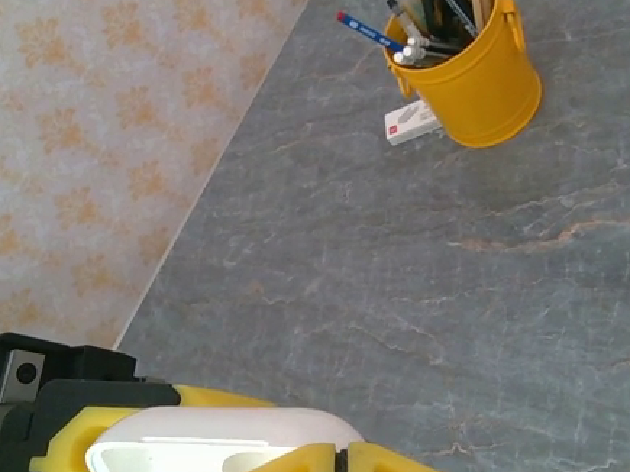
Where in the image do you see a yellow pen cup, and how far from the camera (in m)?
[469, 74], 0.423 m

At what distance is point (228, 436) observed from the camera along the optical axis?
103 millimetres

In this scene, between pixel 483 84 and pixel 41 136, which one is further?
pixel 41 136

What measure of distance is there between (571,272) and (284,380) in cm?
27.3

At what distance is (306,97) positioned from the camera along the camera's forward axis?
678 mm

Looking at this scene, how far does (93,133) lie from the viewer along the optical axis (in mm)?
697

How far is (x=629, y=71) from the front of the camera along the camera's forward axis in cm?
44.6

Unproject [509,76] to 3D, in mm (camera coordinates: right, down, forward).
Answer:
(154, -126, 443)

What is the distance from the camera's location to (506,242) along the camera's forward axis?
1.481ft

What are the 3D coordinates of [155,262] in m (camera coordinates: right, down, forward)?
(-0.222, 0.038, 0.804)

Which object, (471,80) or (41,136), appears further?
(41,136)

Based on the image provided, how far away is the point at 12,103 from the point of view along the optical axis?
631mm

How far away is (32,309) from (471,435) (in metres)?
0.553

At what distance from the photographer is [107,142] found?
71.2 centimetres

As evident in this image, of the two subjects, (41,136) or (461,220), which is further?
(41,136)

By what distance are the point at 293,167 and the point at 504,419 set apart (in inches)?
14.23

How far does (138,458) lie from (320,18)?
2.282 feet

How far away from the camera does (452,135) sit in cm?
51.3
